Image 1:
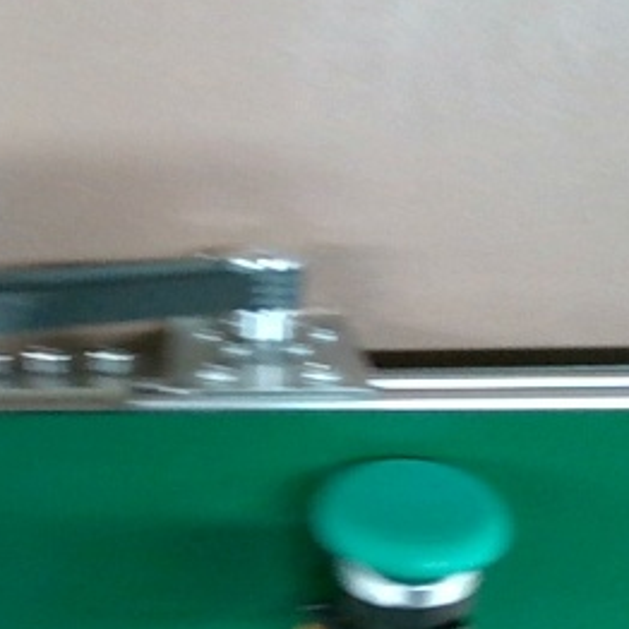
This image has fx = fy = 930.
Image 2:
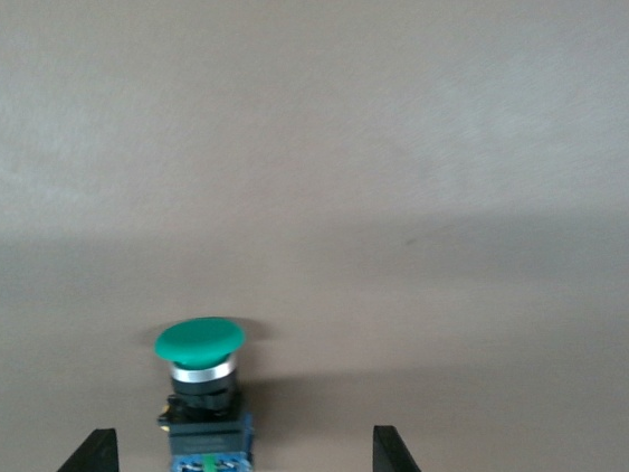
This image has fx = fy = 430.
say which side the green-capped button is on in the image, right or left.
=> Left.
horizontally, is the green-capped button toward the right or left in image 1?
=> Right.
